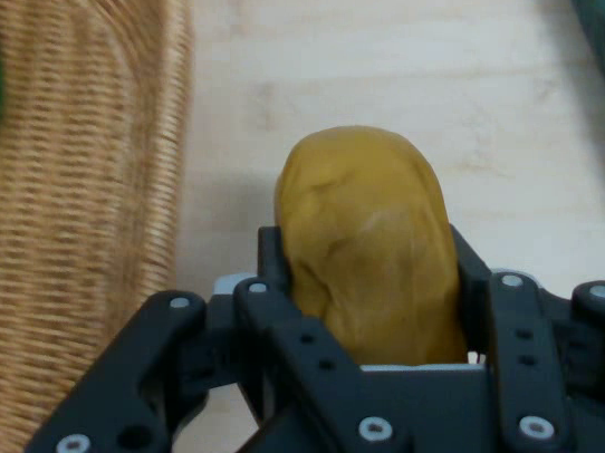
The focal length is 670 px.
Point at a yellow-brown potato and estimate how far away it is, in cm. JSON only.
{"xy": [370, 241], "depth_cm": 16.5}
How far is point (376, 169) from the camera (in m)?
0.178
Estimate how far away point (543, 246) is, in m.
0.277
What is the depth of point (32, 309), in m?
0.291
